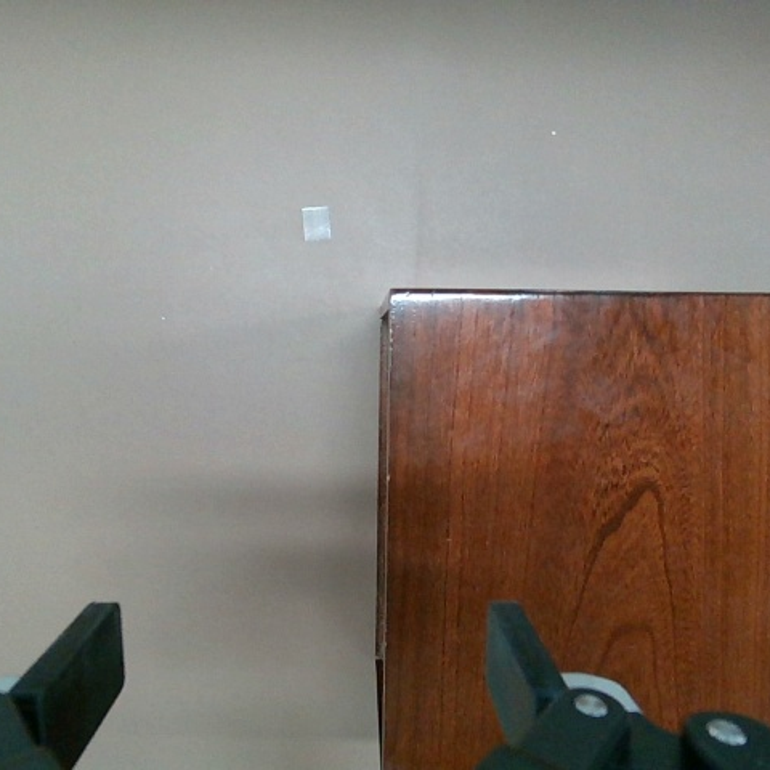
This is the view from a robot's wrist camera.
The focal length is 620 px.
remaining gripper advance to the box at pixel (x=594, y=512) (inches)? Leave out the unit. 8.1
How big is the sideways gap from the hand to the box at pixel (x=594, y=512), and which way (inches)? right: 6.3
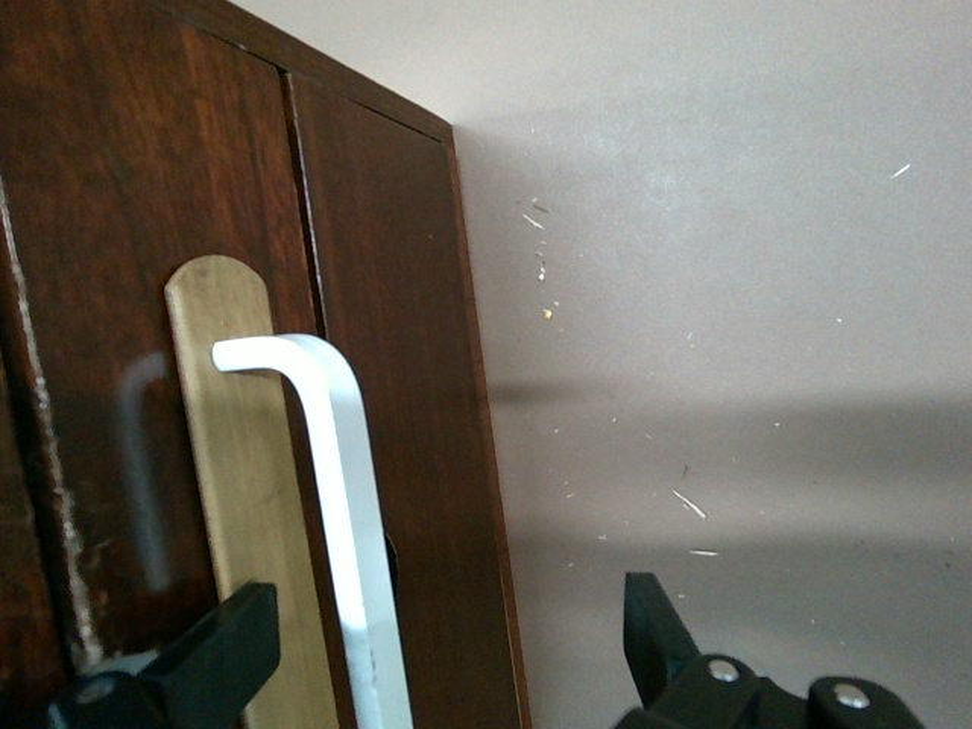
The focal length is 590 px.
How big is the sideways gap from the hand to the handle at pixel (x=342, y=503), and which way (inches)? left: 0.9
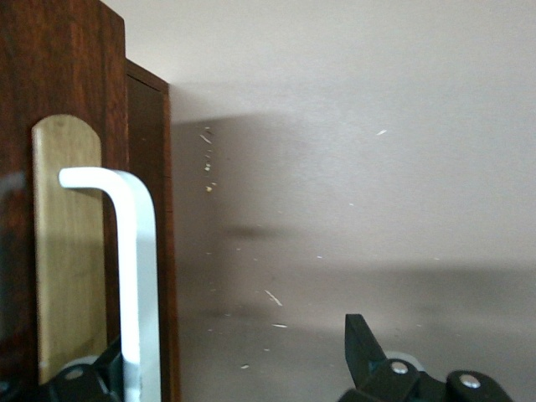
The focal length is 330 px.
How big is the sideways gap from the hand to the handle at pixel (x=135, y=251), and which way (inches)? left: 1.4
